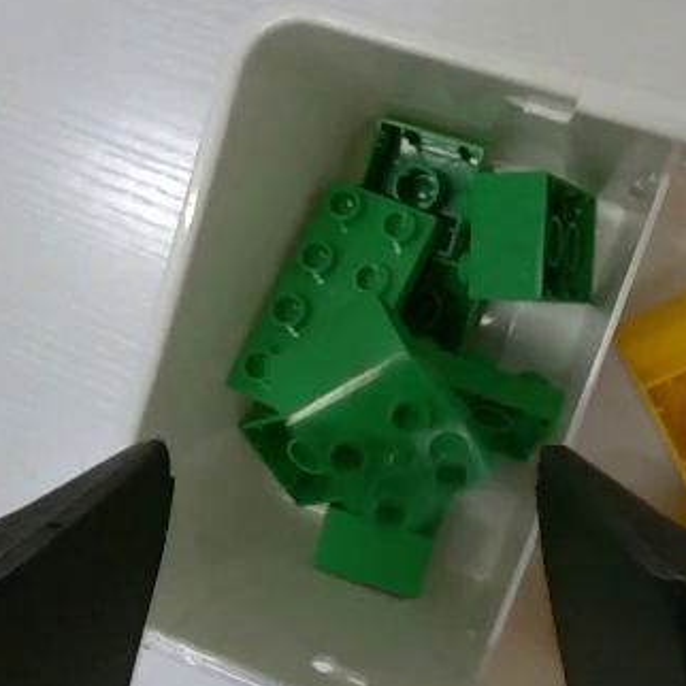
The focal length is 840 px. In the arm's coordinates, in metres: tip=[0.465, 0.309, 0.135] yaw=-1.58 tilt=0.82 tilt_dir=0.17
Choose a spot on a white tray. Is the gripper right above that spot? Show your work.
White tray: pixel (218, 169)
Going straight down, the gripper lands at: (407, 416)
Offset right in the image: about -0.034 m
Offset up in the image: about 0.056 m
Image right, in the arm's axes = (cos(yaw), sin(yaw)) = (cos(-1.58), sin(-1.58)) = (-0.009, -1.000)
Image up, in the arm's axes = (-sin(yaw), cos(yaw)) = (1.000, -0.009)
Move = offset right * image right + offset up * image up = -0.034 * (-0.009, -1.000) + 0.056 * (1.000, -0.009) = (0.056, 0.033) m
Goal = tip + move = (0.465, 0.309) + (0.056, 0.033) = (0.521, 0.342) m
Distance to move = sqrt(0.056^2 + 0.033^2) = 0.065 m
Lined up (within 0.02 m)? 0.065 >= 0.02, so no
